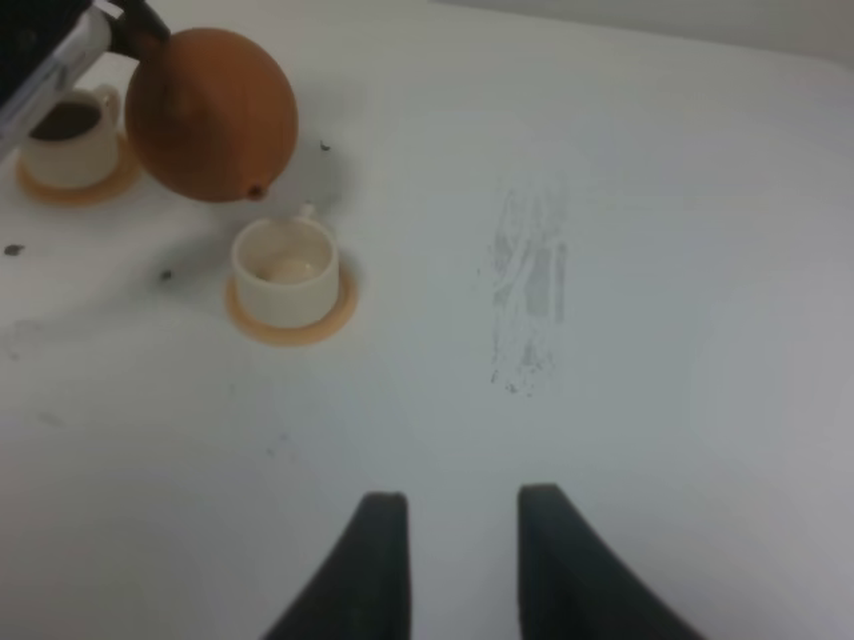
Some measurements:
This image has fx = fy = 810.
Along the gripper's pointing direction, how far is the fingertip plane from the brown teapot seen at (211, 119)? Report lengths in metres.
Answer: About 0.302 metres
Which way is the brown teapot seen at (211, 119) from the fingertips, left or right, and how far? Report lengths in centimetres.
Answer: 9.8 centimetres to the left
